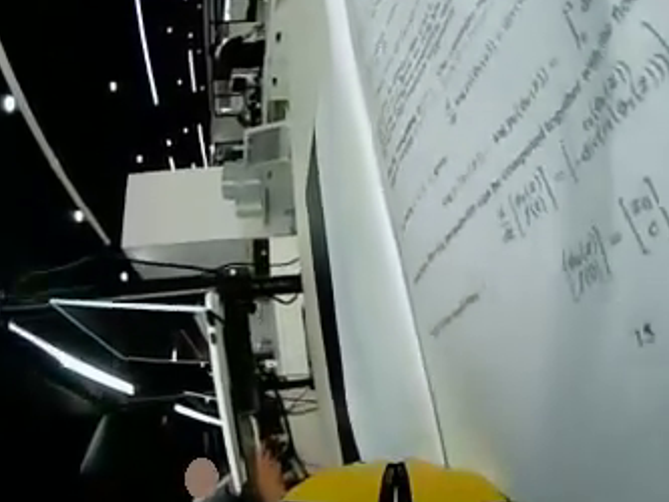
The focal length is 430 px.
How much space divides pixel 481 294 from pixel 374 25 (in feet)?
0.352

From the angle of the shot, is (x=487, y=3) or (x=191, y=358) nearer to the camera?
(x=487, y=3)

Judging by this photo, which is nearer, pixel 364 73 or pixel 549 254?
pixel 549 254

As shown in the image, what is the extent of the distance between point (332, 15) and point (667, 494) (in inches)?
9.81

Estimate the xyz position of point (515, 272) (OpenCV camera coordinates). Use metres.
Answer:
(0.031, 0.003, 0.069)

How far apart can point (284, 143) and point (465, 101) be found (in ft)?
10.880

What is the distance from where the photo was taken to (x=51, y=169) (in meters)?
3.090

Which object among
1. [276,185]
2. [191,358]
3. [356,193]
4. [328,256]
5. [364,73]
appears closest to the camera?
[364,73]

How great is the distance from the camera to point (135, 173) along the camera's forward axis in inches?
192.41

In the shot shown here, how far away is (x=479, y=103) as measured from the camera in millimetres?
75

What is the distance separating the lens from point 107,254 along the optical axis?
168.13 inches

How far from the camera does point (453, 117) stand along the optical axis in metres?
0.087

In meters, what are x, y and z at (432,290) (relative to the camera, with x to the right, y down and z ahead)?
(0.025, 0.010, 0.107)

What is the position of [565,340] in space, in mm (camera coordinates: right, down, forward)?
(34, 13, 56)

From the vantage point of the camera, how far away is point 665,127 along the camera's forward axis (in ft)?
0.108

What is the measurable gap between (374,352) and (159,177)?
503.4cm

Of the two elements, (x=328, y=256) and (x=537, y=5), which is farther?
(x=328, y=256)

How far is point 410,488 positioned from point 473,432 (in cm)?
2.1

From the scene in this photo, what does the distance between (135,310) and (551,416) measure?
0.580 m

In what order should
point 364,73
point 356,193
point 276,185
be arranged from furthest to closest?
1. point 276,185
2. point 356,193
3. point 364,73

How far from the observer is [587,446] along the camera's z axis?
1.96 inches

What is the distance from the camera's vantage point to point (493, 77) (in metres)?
0.069

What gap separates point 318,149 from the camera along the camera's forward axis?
35.1 centimetres
